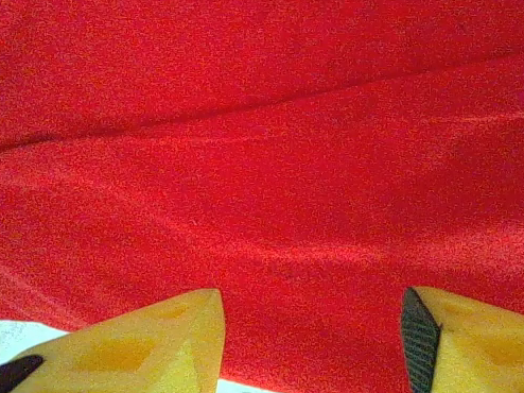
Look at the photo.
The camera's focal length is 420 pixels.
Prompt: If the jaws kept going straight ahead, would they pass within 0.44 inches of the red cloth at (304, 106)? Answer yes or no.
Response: no

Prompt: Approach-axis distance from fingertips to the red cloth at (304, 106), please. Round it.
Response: 0.06 metres ahead.

